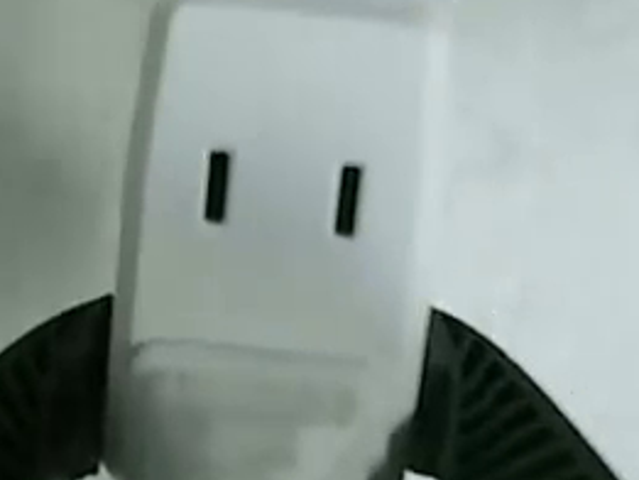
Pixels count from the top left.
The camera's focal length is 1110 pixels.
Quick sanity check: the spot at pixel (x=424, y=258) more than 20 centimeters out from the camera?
no
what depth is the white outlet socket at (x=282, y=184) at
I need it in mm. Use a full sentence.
In camera coordinates, the white outlet socket at (x=282, y=184) has a depth of 112 millimeters.
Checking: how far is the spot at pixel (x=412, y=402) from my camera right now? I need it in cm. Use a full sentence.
The spot at pixel (x=412, y=402) appears at a camera distance of 11.4 centimeters.
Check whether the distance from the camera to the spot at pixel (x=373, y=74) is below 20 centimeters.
yes
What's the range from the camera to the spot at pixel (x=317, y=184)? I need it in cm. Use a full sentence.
Relative to the camera, the spot at pixel (x=317, y=184) sits at a depth of 11.3 centimeters.
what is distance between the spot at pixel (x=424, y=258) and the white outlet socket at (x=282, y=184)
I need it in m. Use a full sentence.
The vector from the spot at pixel (x=424, y=258) to the white outlet socket at (x=282, y=184) has a length of 0.016 meters.
